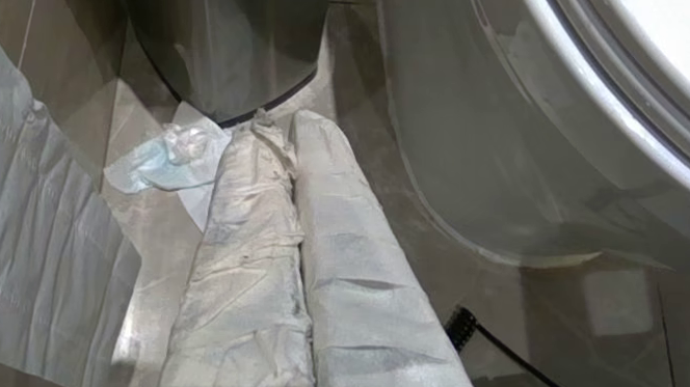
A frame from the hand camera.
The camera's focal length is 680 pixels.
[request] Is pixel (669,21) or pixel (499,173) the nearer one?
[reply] Pixel (669,21).
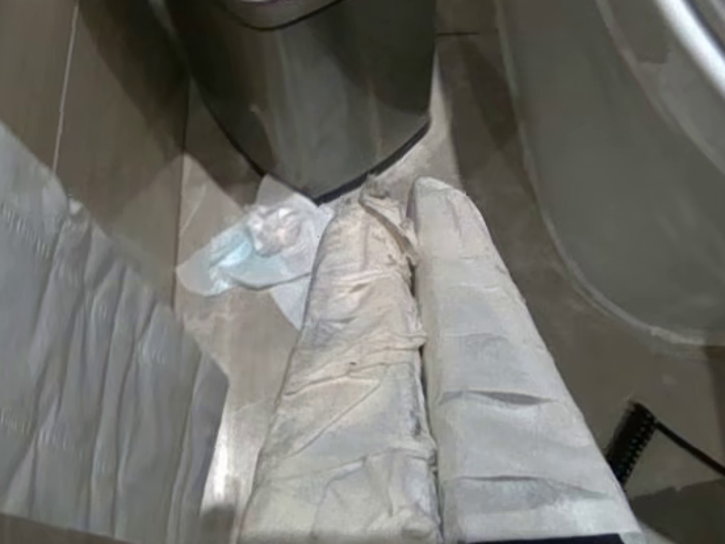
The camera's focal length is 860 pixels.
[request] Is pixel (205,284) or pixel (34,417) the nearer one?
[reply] Pixel (34,417).
